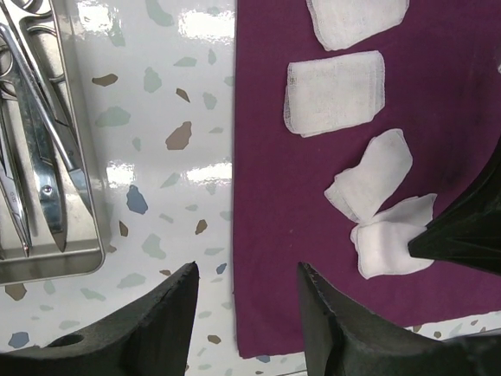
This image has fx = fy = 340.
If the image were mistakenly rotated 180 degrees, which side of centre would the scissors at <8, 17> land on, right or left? Right.
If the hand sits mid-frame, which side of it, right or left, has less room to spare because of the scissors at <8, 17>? Left.
